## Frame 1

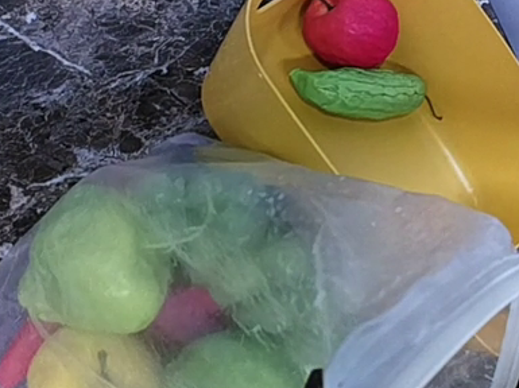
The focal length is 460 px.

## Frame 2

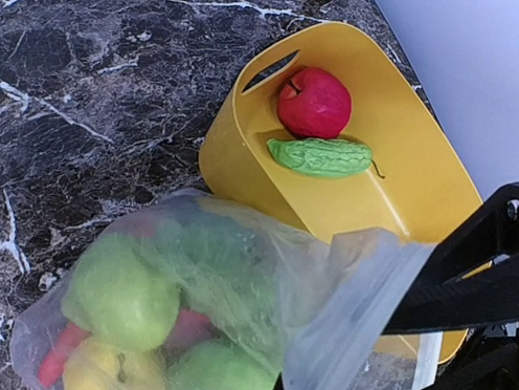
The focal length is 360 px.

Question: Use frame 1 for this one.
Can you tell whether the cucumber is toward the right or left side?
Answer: Right

